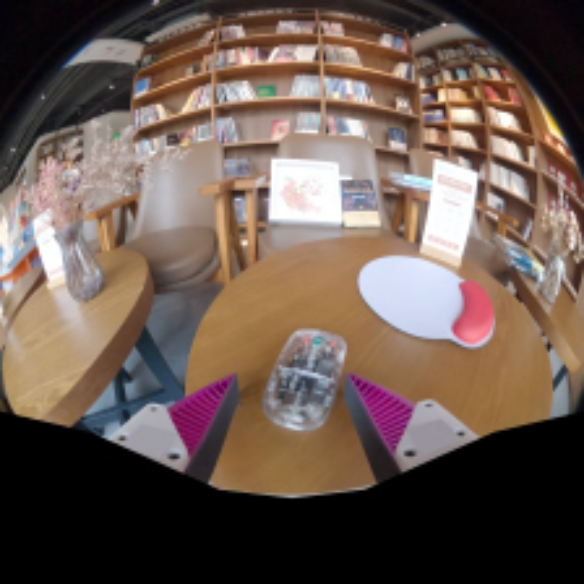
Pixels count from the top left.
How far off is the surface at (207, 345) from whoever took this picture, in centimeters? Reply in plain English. The distance between the lens and the surface at (207, 345) is 25.0 centimeters.
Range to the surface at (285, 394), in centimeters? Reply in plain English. The camera sees the surface at (285, 394) at a depth of 18.3 centimeters.
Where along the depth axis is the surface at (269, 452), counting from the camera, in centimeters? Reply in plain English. Seen from the camera, the surface at (269, 452) lies at a depth of 15.1 centimeters.
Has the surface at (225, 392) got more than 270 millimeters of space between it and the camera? nope
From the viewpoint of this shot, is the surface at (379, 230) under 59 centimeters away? nope
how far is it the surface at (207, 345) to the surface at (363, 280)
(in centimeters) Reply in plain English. In the real scene, the surface at (207, 345) and the surface at (363, 280) are separated by 25.3 centimeters, point to point.
